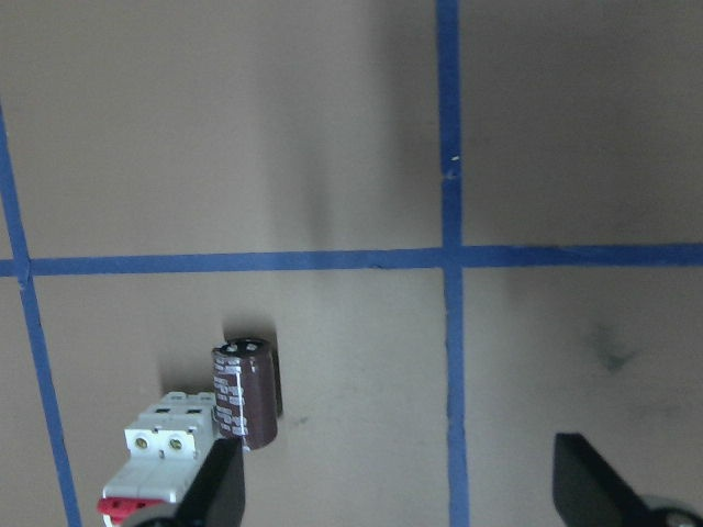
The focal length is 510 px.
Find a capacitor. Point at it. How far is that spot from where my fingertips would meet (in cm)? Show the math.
Where the fingertips would meet: at (393, 447), depth ≈ 16.0 cm
Capacitor: at (243, 362), depth ≈ 26.6 cm
Ahead = object depth − fingertip depth = 26.6 − 16.0 = 10.6 cm
Right of the fingertips ≈ -7.1 cm
Down from the fingertips ≈ -0.6 cm
Straight-line distance = √(ahead² + right² + down²) = √(10.6² + (-7.1)² + (-0.6)²) = 12.8 cm
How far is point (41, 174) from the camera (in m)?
0.284
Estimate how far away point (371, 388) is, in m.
0.283
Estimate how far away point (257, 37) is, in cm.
25.4
